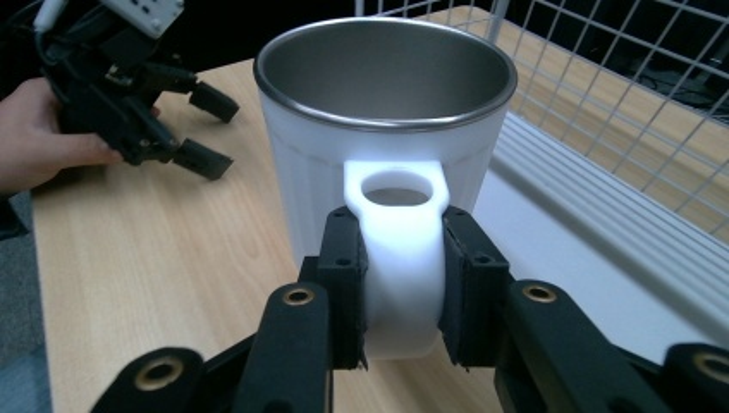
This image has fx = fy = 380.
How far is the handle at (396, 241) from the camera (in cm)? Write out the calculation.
Actual span ≈ 4.7 cm
Endpoints: (396, 162), (396, 357)
Span in the image = 357 - 162 = 195 px
Distance from the camera = focal length × actual span / span in the image = 380 × 4.7 / 195 = 9.2 cm
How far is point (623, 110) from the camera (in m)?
0.396
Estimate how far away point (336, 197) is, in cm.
11.3
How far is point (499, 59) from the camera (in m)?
0.126
